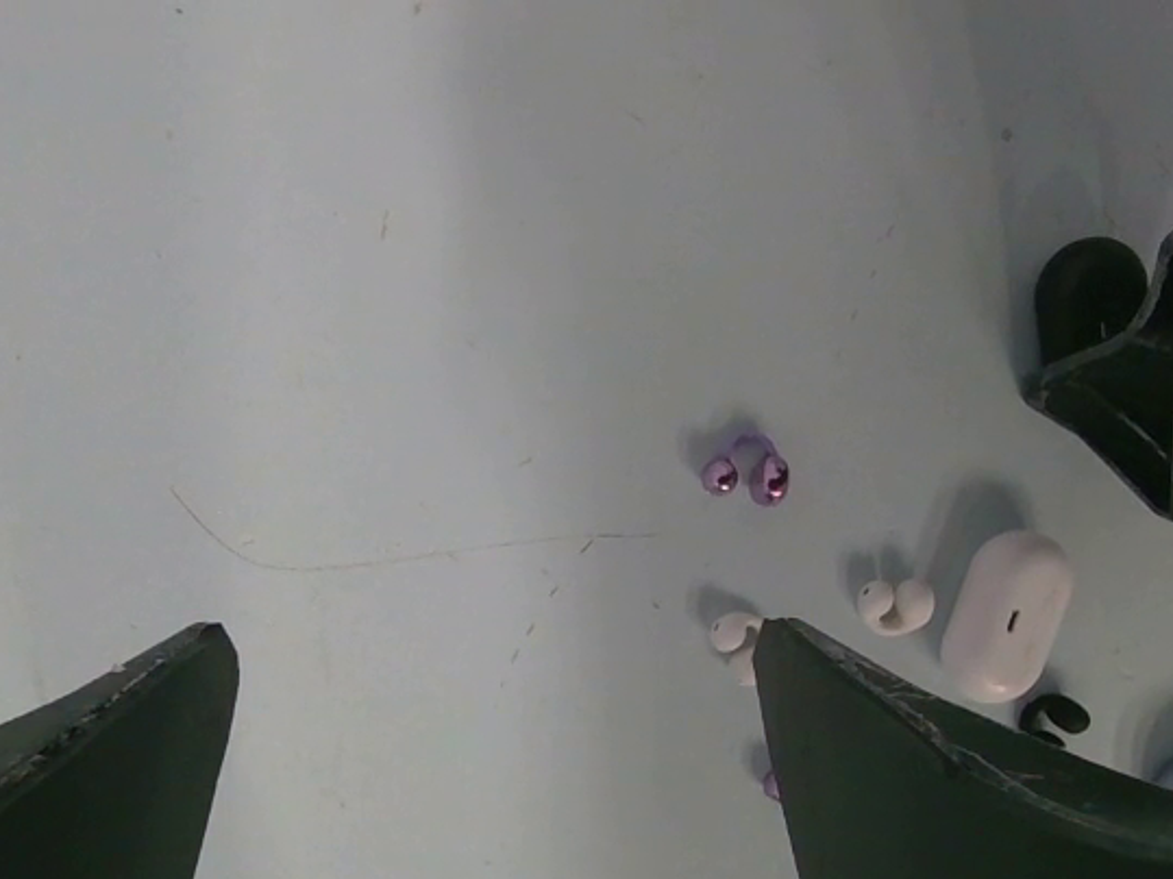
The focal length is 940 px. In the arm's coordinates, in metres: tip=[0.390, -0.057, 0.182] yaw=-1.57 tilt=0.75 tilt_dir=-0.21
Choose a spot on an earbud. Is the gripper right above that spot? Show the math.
Earbud: at (897, 608)
Going straight down, the gripper lands at: (397, 511)
Error right in the image ≈ 0.187 m
Error up in the image ≈ -0.041 m
Image right, in the arm's axes = (cos(yaw), sin(yaw)) = (cos(-1.57), sin(-1.57)) = (0.001, -1.000)
Image up, in the arm's axes = (-sin(yaw), cos(yaw)) = (1.000, 0.001)
Move = error right * image right + error up * image up = 0.187 * (0.001, -1.000) + (-0.041) * (1.000, 0.001) = (-0.041, -0.187) m
Target = tip + move = (0.390, -0.057) + (-0.041, -0.187) = (0.349, -0.244) m
Distance to move = sqrt((-0.041)^2 + (-0.187)^2) = 0.191 m
Lined up (within 0.02 m)? 0.191 >= 0.02, so no
